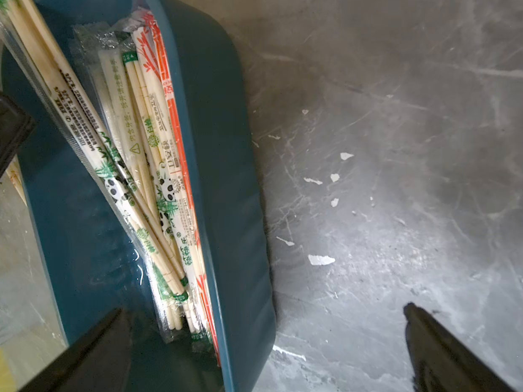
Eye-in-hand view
My fingers vs the dark teal plastic tray seen at column 82, row 223: how far apart, left to right? [millimetres]

132 millimetres to the left

Advance the TCP 200 millimetres along its approach direction: would it remain short of the dark teal plastic tray seen at column 82, row 223?

No

